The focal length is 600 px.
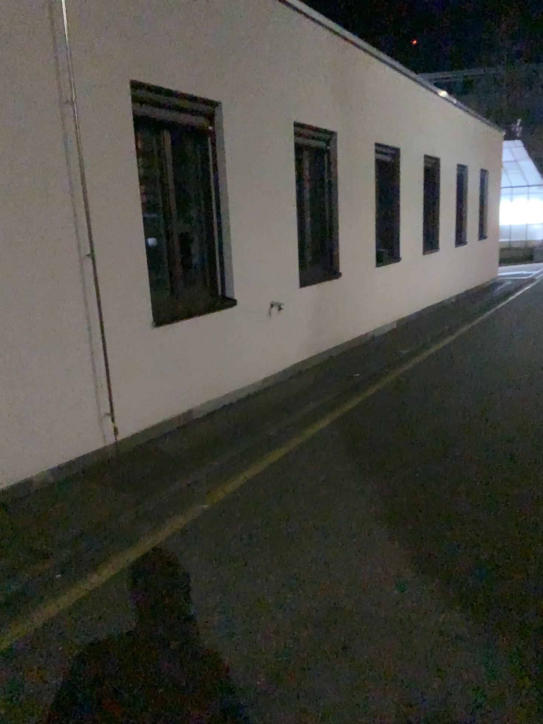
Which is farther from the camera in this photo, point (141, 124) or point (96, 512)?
point (141, 124)

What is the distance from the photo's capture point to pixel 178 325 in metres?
4.85

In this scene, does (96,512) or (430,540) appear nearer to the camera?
(430,540)

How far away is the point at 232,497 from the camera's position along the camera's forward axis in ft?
12.0

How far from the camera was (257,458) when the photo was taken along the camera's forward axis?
4273 mm

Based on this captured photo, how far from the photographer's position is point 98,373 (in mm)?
4113

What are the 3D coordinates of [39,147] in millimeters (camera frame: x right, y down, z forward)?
(-1354, -1215, 3529)

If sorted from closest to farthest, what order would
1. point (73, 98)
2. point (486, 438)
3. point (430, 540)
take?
1. point (430, 540)
2. point (73, 98)
3. point (486, 438)

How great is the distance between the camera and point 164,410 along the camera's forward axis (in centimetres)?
475

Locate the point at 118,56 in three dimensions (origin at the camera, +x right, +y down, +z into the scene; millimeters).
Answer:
(-1023, -2008, 4059)

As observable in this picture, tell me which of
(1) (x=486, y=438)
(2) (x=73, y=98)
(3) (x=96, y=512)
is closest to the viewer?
(3) (x=96, y=512)

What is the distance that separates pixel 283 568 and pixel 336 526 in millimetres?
495

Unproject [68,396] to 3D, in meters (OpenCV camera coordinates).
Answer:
(-1.31, 0.27, 3.89)

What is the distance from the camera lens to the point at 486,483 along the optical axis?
3.62 meters

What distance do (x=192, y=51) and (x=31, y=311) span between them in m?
2.64

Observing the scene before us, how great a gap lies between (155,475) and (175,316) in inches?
56.4

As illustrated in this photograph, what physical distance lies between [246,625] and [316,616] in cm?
29

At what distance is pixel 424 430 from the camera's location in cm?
464

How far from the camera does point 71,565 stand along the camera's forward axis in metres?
2.92

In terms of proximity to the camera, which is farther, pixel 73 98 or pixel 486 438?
pixel 486 438

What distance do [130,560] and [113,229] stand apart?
2.24m

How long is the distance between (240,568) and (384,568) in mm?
675

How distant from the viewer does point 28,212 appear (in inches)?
138
